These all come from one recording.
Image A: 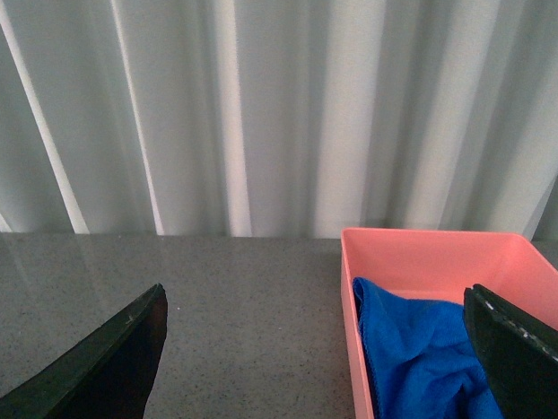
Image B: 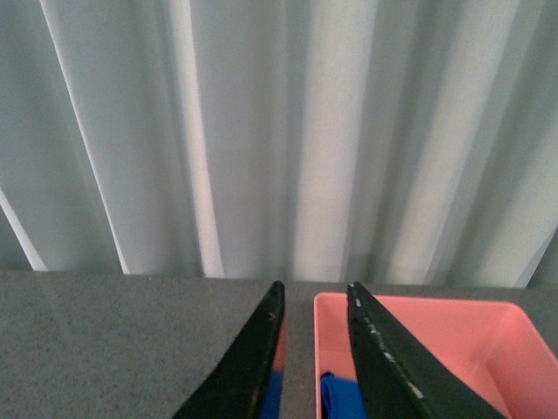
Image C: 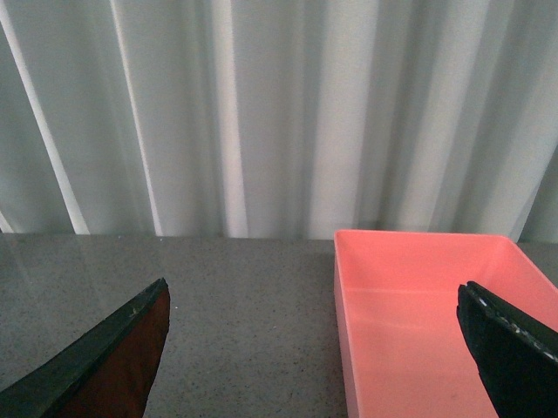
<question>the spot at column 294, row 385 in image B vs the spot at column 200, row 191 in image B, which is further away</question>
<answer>The spot at column 200, row 191 in image B.</answer>
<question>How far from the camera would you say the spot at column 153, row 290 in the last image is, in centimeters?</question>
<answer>9.2 cm.</answer>
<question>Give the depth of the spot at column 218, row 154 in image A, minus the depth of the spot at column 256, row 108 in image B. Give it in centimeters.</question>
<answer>16.0 cm.</answer>
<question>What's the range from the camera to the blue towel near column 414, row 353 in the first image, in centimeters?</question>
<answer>34.9 cm.</answer>
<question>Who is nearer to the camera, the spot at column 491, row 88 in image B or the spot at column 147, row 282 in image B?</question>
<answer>The spot at column 491, row 88 in image B.</answer>
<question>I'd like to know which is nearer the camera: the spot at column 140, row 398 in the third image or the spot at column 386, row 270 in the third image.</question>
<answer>The spot at column 140, row 398 in the third image.</answer>
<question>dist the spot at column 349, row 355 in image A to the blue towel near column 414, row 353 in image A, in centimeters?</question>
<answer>8.6 cm.</answer>
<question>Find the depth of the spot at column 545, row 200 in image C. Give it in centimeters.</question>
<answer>64.0 cm.</answer>
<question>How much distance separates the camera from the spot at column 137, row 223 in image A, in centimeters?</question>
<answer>74.0 cm.</answer>
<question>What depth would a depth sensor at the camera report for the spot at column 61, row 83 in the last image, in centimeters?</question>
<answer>54.5 cm.</answer>
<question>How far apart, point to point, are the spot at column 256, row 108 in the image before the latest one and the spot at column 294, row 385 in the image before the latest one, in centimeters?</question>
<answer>36.6 cm.</answer>
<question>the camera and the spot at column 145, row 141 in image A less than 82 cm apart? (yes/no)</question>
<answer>Yes.</answer>
